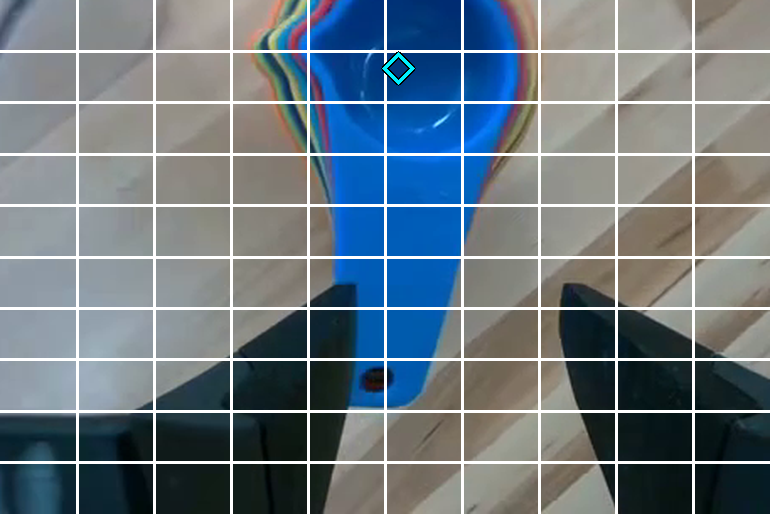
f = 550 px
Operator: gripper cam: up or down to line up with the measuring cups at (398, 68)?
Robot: up
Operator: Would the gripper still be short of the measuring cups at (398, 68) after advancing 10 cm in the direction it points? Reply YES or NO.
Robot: NO
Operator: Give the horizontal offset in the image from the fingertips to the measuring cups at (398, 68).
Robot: 1.5 cm to the left
